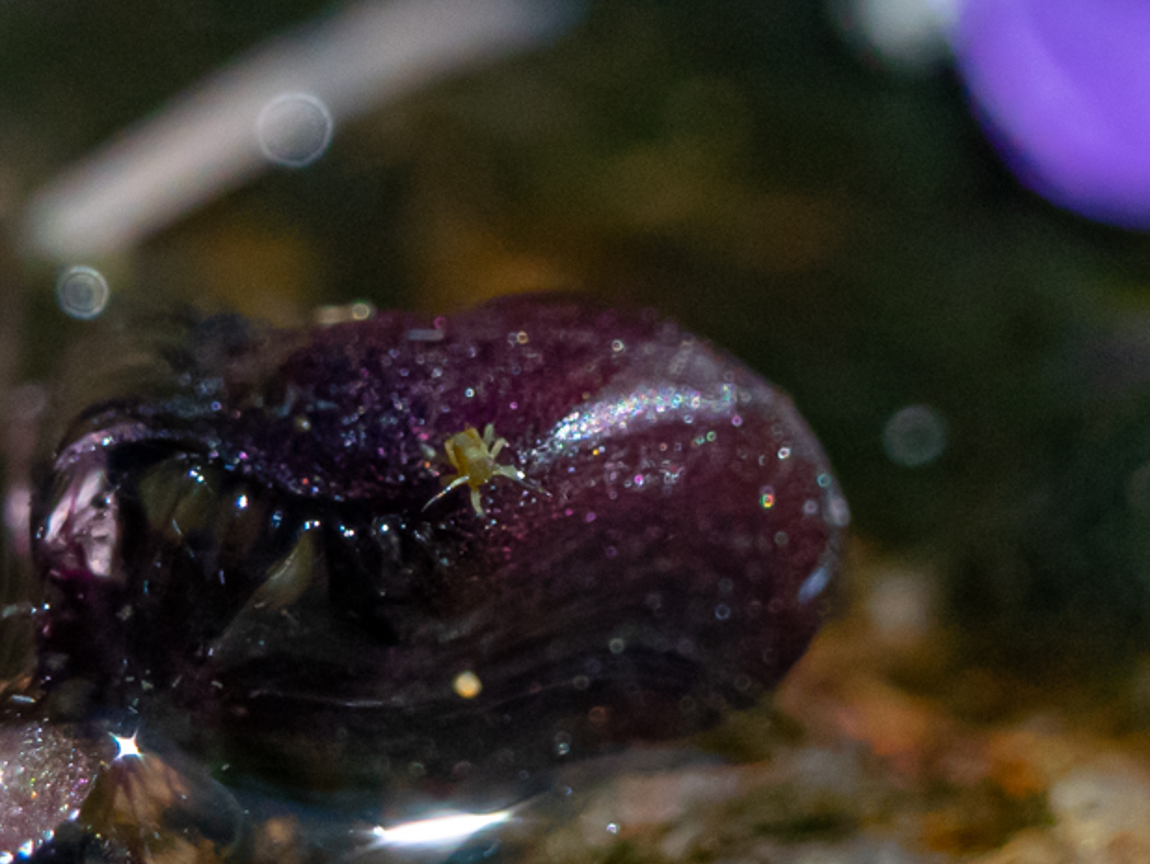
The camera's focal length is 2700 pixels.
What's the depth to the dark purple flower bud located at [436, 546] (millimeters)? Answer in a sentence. The dark purple flower bud located at [436, 546] has a depth from the camera of 43 mm.
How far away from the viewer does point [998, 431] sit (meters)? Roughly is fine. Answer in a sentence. From the viewpoint of this photo, point [998, 431] is 0.05 m away.
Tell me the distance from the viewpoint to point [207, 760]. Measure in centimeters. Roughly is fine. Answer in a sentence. The camera is separated from point [207, 760] by 4 cm.
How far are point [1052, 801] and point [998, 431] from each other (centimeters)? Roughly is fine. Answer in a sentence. The distance separating point [1052, 801] and point [998, 431] is roughly 1 cm.
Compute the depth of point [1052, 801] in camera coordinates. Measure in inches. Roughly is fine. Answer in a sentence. The z-distance from the camera to point [1052, 801] is 2 in.
